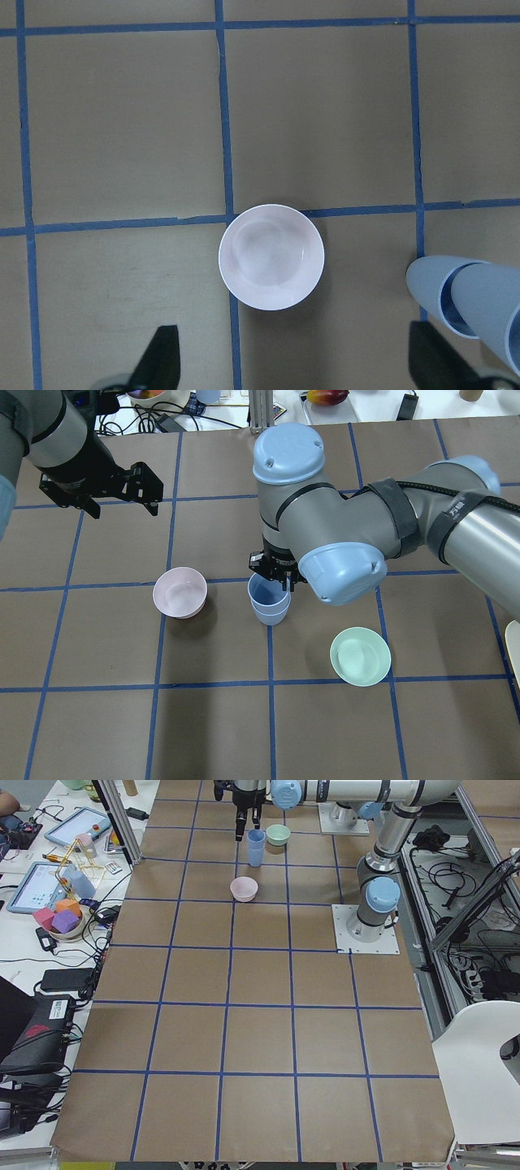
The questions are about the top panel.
lateral correction for the cups @ (463, 297) ... right
the cups @ (463, 297) along-axis distance ahead of gripper ... 0.193 m
